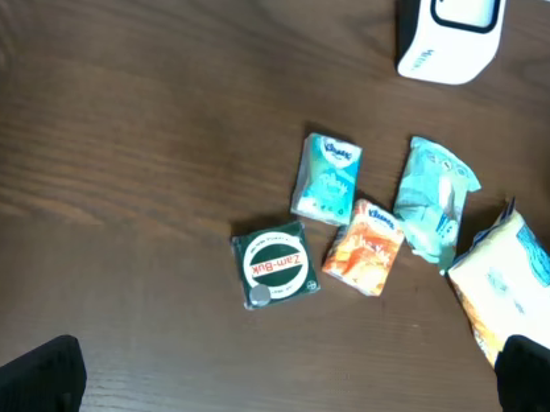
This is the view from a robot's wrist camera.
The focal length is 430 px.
Longest side of the tissue packet located at (326, 184) — how long?
=> 7.6cm
To pick up the tissue packet located at (326, 184), how wide is it across?
=> 5.2cm
Before I do anything, I need to know how wide the snack bag located at (367, 246) is.
=> 5.5cm
How far from the camera would you say the snack bag located at (367, 246) is?
=> 37.6cm
how far away is the tissue packet located at (326, 184) from the camera in this shot
=> 37.6cm
